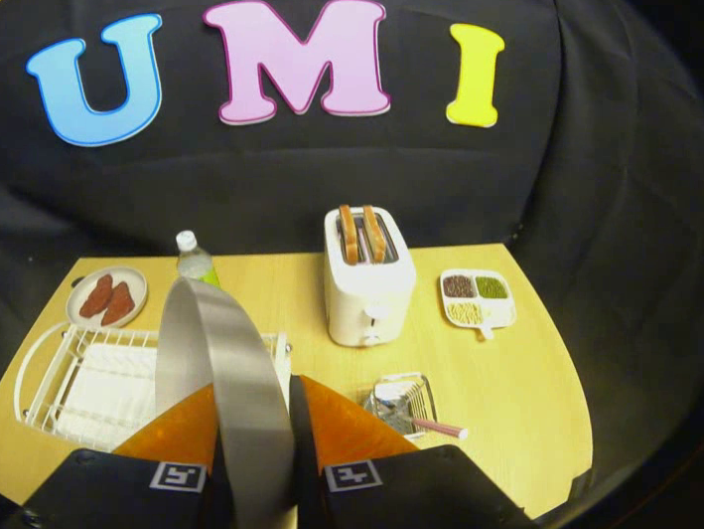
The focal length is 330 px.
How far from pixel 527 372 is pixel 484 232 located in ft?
1.900

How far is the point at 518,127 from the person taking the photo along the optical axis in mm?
728

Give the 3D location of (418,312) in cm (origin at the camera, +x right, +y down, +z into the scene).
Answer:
(13.0, 10.4, 61.0)

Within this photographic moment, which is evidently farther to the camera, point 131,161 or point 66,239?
point 66,239

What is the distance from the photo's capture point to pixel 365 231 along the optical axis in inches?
20.86

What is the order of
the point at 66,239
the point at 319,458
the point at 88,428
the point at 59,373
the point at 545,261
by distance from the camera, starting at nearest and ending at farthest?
the point at 319,458
the point at 88,428
the point at 59,373
the point at 66,239
the point at 545,261

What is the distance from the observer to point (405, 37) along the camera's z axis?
19.93 inches

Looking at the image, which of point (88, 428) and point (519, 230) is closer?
point (88, 428)

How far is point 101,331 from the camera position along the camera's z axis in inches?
17.10

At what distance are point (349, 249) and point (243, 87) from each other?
0.406m

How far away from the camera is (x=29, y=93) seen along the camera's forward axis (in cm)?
33.3

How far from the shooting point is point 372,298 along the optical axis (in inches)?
17.71

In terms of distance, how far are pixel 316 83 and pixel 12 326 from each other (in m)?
1.159

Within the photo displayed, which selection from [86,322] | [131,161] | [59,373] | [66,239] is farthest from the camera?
[66,239]

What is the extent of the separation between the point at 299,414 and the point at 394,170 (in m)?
0.706

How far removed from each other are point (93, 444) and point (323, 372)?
39.6 centimetres

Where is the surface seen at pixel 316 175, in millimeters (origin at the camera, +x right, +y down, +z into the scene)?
(-73, -223, 687)

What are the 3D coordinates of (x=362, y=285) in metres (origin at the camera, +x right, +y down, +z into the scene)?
(0.016, 0.033, 0.445)

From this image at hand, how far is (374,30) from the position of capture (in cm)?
48.1

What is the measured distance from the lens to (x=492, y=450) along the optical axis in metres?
0.386

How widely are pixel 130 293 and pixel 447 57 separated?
905 mm

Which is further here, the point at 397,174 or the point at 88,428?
the point at 397,174

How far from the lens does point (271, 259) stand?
0.707 metres
